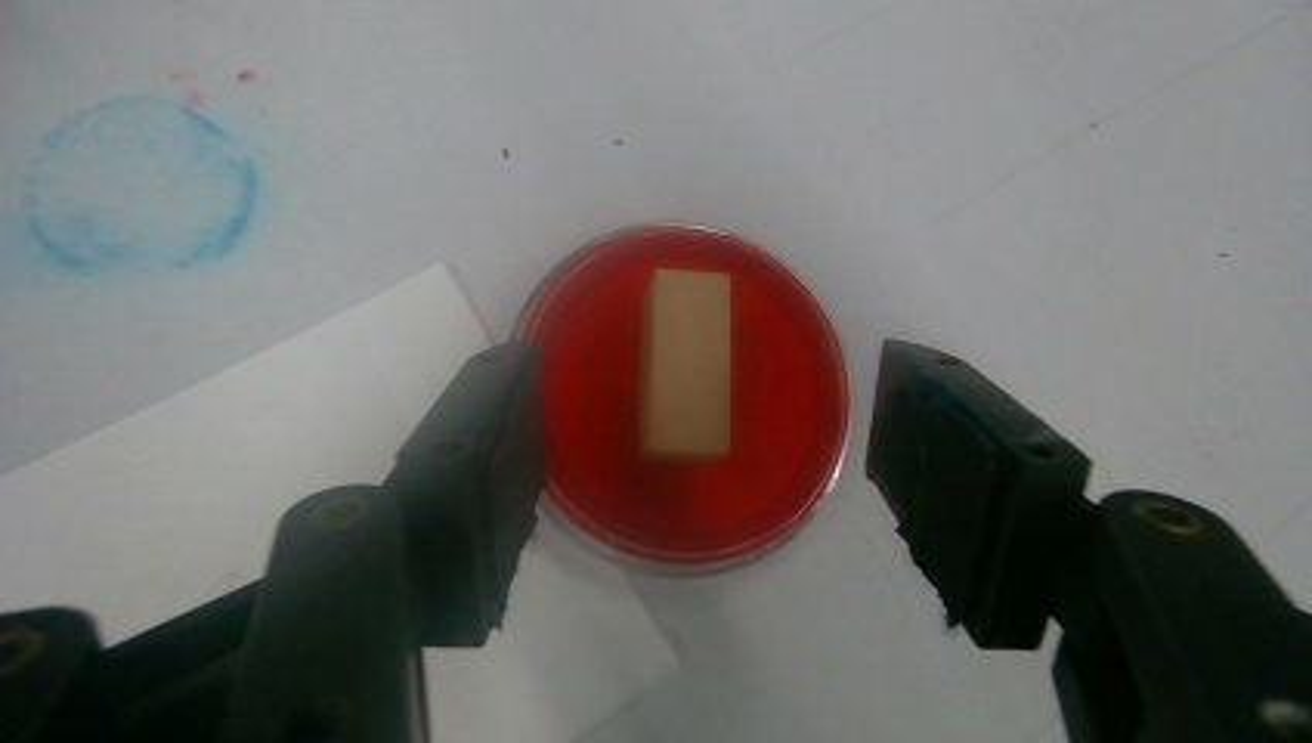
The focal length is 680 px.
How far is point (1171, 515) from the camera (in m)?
0.068
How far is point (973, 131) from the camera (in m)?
0.193
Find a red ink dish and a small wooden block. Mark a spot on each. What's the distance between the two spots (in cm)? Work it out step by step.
Red ink dish: pixel (682, 512), depth ~ 14.4 cm
Small wooden block: pixel (691, 308), depth ~ 13.0 cm
Offset in the image plane ~ 4.2 cm
Depth offset = 14.4 - 13.0 = 1.4 cm
Distance = sqrt(offset in the image plane**2 + depth offset**2) = sqrt(4.2**2 + 1.4**2) = 4.4 cm
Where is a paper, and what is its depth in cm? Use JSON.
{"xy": [137, 515], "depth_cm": 14.1}
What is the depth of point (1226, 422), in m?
0.186
